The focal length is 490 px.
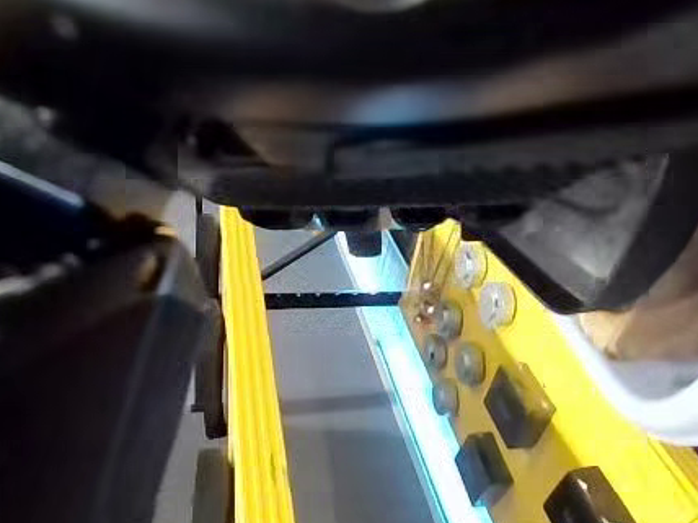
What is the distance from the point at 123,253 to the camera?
5.6 centimetres

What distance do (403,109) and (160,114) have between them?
28 mm

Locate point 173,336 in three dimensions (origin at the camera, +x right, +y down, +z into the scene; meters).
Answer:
(-0.022, 0.010, 0.062)

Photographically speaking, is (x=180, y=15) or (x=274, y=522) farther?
(x=274, y=522)

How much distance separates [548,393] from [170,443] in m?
0.87

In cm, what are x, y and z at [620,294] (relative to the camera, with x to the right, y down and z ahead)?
(13.9, 1.8, 25.1)

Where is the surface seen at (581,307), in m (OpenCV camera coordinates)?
(0.129, 0.027, 0.272)

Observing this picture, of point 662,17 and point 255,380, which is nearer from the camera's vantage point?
point 662,17

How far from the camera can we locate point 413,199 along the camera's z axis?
77 millimetres

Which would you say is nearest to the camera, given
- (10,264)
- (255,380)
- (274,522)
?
(10,264)

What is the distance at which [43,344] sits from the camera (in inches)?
1.82

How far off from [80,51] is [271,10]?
21 mm

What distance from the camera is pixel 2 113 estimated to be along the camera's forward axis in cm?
5.8

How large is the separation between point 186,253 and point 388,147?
0.099ft

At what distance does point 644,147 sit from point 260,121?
47 millimetres

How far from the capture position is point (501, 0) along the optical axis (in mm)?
51

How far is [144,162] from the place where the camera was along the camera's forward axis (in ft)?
0.21

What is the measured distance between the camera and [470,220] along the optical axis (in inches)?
3.65

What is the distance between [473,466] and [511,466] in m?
0.07

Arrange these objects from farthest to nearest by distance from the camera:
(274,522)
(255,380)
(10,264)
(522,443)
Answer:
(522,443), (255,380), (274,522), (10,264)

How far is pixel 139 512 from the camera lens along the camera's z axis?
6.7cm

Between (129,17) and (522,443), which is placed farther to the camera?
(522,443)

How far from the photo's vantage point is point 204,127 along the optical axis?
62 millimetres
